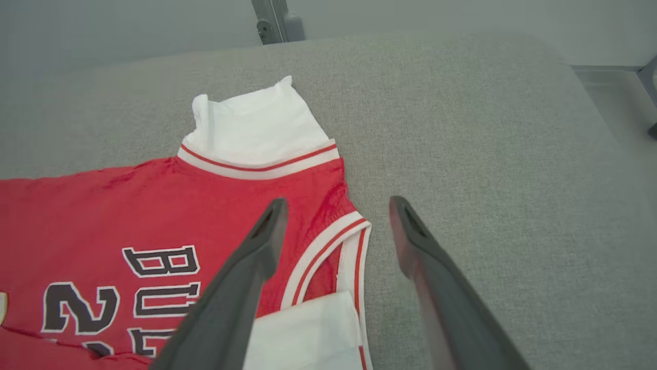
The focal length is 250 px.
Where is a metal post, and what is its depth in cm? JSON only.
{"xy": [275, 20], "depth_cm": 57.1}
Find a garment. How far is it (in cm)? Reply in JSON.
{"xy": [153, 205], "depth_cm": 23.9}
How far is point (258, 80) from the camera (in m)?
0.307
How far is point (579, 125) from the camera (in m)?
0.258
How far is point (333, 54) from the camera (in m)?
0.323
